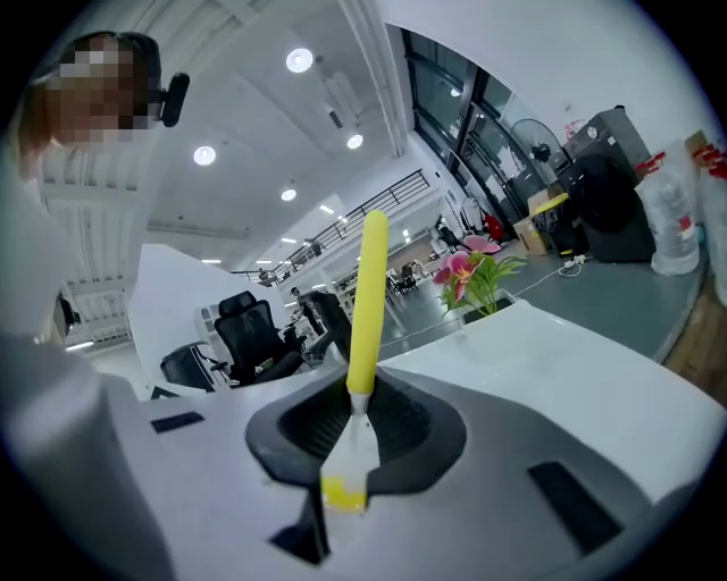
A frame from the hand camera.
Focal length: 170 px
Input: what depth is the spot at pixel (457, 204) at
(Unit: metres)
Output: 4.28 m
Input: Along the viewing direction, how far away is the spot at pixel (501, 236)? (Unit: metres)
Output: 3.14 m
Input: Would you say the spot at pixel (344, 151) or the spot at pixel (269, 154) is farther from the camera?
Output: the spot at pixel (344, 151)
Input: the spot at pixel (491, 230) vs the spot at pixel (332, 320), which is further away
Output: the spot at pixel (491, 230)
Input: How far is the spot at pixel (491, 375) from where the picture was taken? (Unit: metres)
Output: 0.16 m
